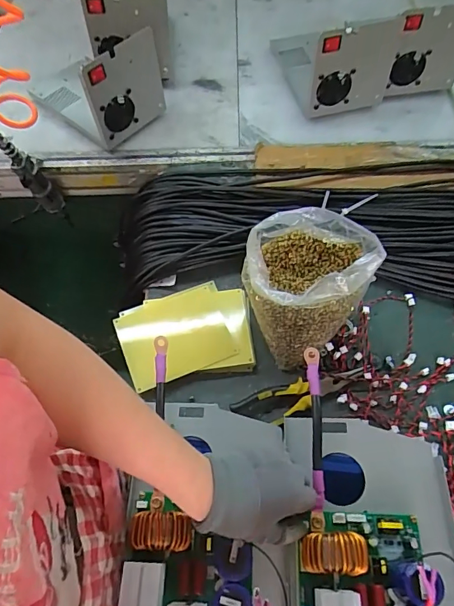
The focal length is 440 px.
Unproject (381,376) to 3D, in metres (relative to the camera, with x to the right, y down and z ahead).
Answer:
(0.218, 0.103, 0.617)

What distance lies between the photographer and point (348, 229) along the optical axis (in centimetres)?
57.2

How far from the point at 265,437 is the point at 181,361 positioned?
204 mm

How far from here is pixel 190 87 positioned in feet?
3.104

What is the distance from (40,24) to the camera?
1035mm

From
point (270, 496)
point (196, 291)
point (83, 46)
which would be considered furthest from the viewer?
point (83, 46)

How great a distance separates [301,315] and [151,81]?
52.9 cm

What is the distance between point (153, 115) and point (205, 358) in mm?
524

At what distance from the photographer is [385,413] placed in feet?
1.944

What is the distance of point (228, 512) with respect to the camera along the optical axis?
0.386m

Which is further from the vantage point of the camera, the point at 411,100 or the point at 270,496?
the point at 411,100

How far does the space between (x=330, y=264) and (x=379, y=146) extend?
1.203 feet

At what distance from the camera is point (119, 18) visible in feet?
2.606

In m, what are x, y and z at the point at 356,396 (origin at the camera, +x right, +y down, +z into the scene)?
(0.179, 0.129, 0.605)

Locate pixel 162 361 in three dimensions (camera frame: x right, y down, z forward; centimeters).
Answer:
(-7.7, 6.9, 52.2)

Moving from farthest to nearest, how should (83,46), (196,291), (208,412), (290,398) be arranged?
1. (83,46)
2. (196,291)
3. (290,398)
4. (208,412)

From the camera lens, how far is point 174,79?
0.939 metres

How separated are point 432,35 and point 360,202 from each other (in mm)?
375

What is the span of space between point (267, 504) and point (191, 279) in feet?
1.307

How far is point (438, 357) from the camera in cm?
62.7

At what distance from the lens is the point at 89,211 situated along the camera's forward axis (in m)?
1.533

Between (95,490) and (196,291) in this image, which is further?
(196,291)

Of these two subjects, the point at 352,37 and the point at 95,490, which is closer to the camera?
the point at 95,490
